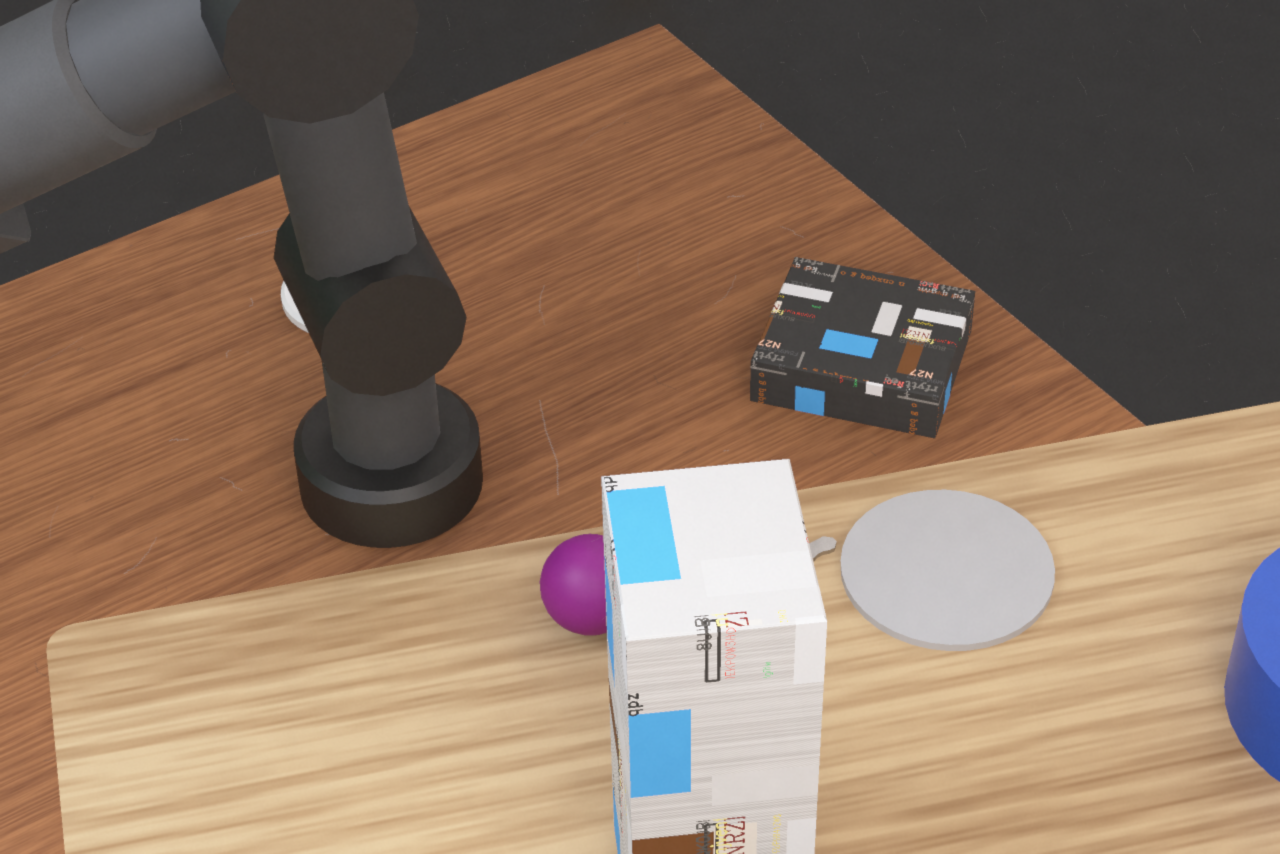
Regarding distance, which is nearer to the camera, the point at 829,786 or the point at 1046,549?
the point at 829,786

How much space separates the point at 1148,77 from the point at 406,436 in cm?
194.4

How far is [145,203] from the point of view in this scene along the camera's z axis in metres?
2.701

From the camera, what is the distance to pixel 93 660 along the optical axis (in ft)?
3.433

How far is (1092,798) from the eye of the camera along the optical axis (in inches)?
38.81

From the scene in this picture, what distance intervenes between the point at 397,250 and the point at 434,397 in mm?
93

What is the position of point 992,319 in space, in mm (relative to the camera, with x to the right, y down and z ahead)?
(170, -52, 1197)

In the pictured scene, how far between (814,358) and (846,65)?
1780 millimetres

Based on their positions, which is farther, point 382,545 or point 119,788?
point 382,545

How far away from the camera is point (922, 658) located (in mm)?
1040

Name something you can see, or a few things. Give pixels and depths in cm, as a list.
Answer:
- ball (576,585): 102.4 cm

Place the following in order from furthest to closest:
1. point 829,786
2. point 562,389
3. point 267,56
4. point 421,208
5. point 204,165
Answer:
point 204,165, point 421,208, point 562,389, point 829,786, point 267,56

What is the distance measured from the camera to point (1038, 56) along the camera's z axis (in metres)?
2.876

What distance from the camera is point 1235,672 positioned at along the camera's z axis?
1.001 metres

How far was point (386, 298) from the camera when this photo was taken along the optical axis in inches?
39.37

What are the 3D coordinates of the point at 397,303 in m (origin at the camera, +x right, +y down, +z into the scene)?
(-0.098, -0.050, 1.004)

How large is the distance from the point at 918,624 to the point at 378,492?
238 millimetres

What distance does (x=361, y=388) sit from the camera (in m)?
1.026
